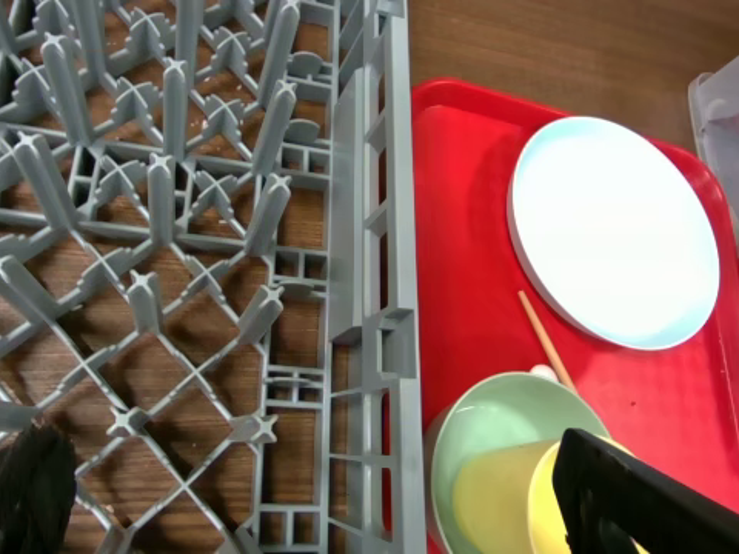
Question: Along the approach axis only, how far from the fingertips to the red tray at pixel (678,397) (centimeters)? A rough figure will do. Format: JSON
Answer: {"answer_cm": 21}

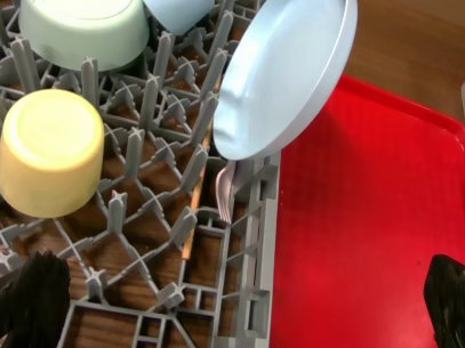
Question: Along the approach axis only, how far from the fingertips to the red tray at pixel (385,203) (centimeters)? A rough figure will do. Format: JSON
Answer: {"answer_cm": 29}

